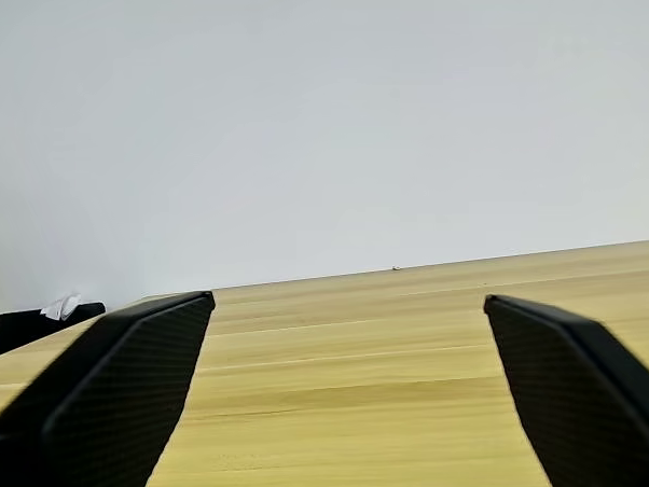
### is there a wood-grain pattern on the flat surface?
Yes, light wood grain.

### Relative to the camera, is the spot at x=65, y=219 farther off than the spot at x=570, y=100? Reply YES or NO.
YES

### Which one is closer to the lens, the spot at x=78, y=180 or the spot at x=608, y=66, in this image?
The spot at x=608, y=66

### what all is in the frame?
Two black ribbed gripper fingers, a light wood-grain surface, a pale wall, and a dark object with a crumpled white piece on it at the left.

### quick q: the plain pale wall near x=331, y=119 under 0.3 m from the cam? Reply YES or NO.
NO

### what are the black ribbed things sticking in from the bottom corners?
They look like the gripper's own two fingers.

